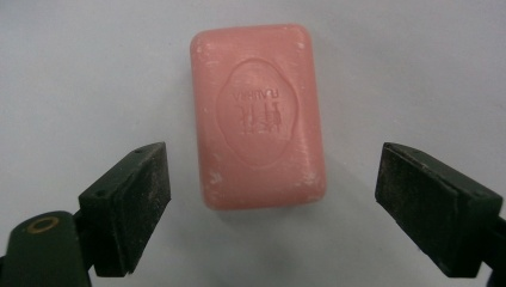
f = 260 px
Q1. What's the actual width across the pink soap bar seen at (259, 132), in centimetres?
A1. 4.9

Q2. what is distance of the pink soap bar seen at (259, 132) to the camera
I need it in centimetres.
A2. 10.4

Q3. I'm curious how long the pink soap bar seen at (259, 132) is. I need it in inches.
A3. 2.9

